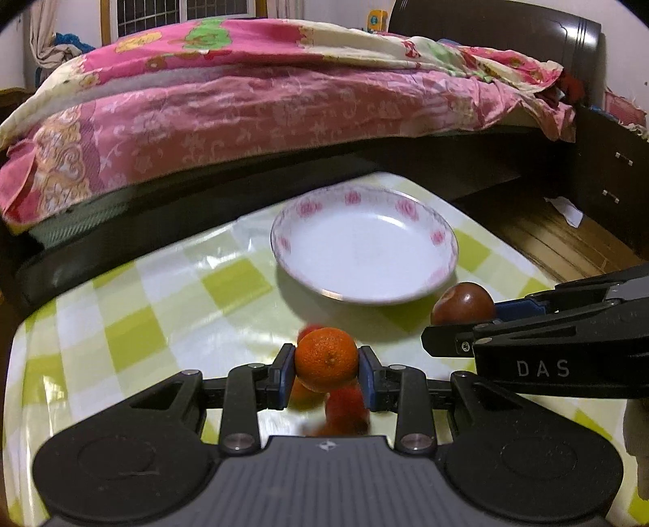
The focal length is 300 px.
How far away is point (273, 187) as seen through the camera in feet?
1.156

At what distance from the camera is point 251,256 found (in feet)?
0.997

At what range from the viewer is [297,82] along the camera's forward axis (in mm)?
316

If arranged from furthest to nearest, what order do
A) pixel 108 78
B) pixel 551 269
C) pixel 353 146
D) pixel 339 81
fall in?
pixel 551 269
pixel 353 146
pixel 339 81
pixel 108 78

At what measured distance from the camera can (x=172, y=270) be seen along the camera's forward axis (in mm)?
281

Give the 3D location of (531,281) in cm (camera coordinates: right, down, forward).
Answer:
(23.1, 0.1, 28.1)

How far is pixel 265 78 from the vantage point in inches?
11.87

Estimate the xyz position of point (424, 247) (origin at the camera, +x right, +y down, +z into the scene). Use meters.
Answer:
(0.104, -0.035, 0.305)

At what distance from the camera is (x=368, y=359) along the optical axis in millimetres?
127

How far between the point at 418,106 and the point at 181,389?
0.489m

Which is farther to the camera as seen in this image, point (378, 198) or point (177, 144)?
point (378, 198)

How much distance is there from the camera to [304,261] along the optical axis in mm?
287

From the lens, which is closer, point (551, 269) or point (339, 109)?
point (339, 109)

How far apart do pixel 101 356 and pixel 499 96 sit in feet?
2.748

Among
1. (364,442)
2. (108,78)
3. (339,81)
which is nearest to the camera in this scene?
(364,442)

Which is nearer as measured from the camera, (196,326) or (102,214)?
(196,326)

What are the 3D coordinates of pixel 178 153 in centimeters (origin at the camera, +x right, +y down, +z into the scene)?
(-15.8, -13.5, 27.3)

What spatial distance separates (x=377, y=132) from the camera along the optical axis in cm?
39.6

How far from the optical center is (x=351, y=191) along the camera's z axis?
0.347 m

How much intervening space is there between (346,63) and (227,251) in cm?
31.1

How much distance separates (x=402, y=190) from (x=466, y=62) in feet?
1.911

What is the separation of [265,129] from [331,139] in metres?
0.097

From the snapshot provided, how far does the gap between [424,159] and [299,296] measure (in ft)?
1.197
